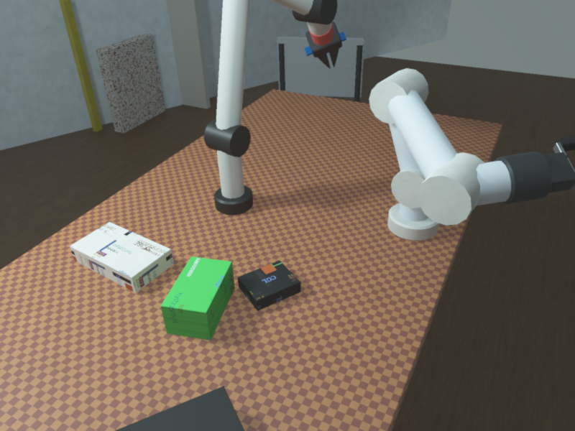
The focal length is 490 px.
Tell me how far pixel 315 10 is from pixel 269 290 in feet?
1.880

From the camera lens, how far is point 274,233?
1.037m

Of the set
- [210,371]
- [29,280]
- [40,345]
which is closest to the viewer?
[210,371]

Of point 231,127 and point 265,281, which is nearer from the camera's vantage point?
point 265,281

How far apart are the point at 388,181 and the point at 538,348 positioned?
1102mm

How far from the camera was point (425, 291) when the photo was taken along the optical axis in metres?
0.877

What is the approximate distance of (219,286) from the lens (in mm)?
810

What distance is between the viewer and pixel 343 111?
1.581 meters

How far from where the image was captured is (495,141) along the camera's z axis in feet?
4.511

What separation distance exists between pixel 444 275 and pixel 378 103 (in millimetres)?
339

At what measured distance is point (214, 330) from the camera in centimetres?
80.7

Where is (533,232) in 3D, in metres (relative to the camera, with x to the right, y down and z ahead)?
(1.218, 0.084, 2.444)

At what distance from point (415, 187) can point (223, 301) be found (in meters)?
0.417

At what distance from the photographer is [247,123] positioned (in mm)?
1519

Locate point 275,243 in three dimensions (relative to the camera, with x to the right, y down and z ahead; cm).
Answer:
(-2.4, 5.6, 100.7)

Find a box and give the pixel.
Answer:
[269, 285]

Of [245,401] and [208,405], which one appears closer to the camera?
[208,405]

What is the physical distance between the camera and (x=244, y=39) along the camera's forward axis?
947 mm
